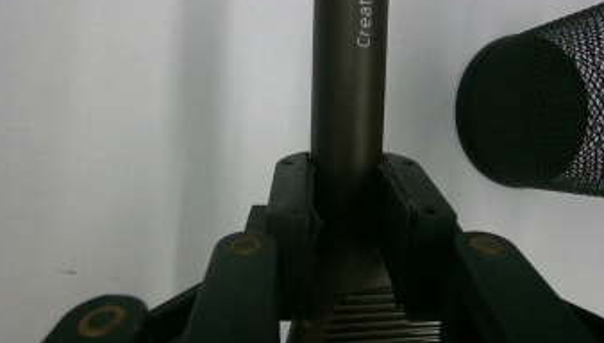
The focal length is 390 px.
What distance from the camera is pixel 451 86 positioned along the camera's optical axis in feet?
0.651

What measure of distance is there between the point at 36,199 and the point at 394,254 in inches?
5.97

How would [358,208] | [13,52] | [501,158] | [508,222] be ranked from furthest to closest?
[508,222] → [501,158] → [13,52] → [358,208]

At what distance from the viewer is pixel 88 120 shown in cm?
16.3

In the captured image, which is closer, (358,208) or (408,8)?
(358,208)

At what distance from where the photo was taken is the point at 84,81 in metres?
0.161

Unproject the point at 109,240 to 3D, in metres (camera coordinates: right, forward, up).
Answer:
(-0.081, 0.167, -0.029)

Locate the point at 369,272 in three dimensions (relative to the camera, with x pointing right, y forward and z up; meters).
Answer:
(0.014, 0.082, -0.021)

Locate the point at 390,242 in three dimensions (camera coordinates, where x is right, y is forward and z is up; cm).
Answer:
(1.8, 7.7, -1.4)

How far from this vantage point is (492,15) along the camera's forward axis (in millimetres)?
202

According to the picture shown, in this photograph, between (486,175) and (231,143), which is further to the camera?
(486,175)

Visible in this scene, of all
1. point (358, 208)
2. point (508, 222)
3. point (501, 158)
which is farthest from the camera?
point (508, 222)

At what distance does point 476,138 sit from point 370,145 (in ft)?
0.439

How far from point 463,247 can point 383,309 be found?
0.025 metres

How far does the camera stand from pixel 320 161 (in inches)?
3.20

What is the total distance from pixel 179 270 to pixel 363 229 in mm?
118

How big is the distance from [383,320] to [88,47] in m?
0.156

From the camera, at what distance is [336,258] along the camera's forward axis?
8.2cm

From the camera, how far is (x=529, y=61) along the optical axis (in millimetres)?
169

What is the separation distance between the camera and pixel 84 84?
0.162m

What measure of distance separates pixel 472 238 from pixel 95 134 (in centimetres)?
15.3

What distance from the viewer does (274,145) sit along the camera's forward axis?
0.180m

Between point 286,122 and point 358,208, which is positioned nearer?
point 358,208
